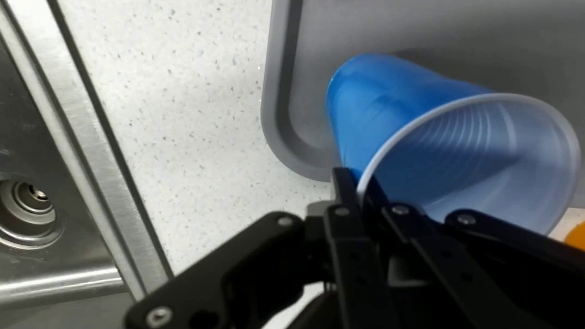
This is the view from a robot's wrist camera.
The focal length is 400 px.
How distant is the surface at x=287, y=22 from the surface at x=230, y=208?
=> 0.164 m.
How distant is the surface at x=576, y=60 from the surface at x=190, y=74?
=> 0.277 m.
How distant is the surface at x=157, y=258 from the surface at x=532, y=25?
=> 0.352 m.
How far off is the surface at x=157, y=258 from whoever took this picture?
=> 0.362 m.
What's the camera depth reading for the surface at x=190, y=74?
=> 0.286 m.
